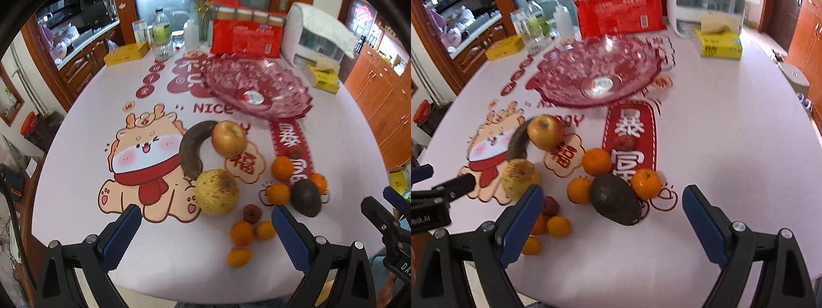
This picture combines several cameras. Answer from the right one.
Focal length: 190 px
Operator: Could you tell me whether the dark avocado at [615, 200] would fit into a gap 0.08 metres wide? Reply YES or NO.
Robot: YES
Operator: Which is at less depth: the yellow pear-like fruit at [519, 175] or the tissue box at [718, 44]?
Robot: The yellow pear-like fruit is closer to the camera.
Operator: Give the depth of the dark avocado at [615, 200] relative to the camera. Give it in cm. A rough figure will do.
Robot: The depth is 23 centimetres.
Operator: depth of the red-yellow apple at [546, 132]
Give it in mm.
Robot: 312 millimetres from the camera.
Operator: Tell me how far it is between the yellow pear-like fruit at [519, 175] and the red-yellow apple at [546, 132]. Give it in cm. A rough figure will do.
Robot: About 9 centimetres, straight-line.
